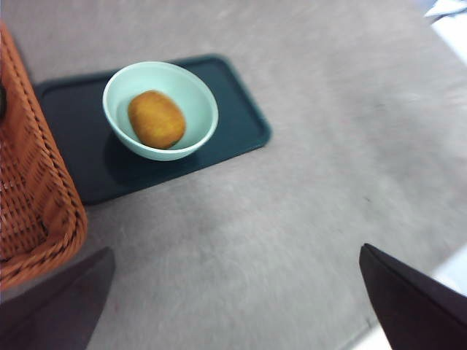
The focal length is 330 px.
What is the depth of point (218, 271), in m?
0.359
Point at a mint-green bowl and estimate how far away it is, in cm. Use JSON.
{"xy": [168, 78], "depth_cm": 40.5}
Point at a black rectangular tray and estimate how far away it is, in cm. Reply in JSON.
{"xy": [106, 171], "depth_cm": 36.8}
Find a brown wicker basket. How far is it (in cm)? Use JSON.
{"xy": [42, 215], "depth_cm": 31.2}
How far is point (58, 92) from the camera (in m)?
0.394
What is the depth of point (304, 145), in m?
0.486
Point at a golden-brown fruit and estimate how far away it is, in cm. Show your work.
Location: (156, 118)
Edge pixels: (134, 131), (179, 109)
Span in pixels = √((179 − 134)² + (131 − 109)²) = 50 px
Physical span ≈ 5.6 cm
Depth = focal length × physical span ÷ span in pixels = 330 × 5.6 ÷ 50 = 37.0 cm
